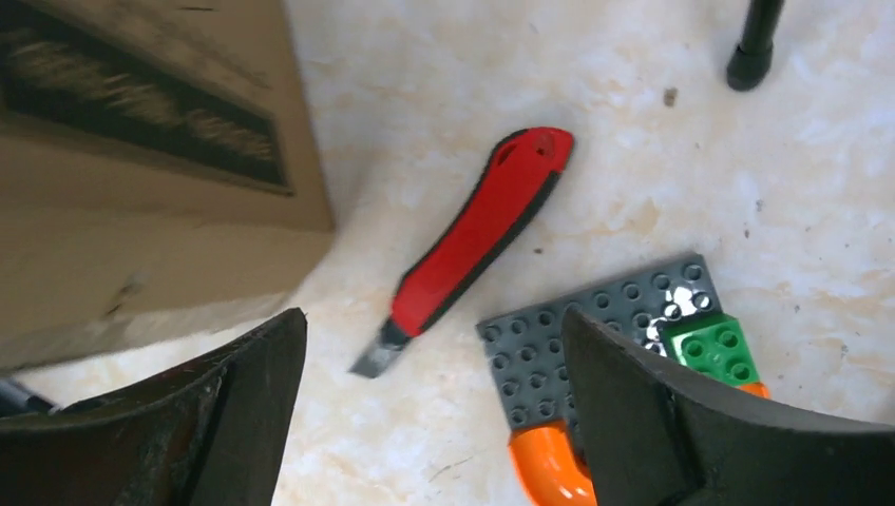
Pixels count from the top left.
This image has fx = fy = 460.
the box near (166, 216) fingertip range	10.3 cm.
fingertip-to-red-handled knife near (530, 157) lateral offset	Right 4.8 cm.
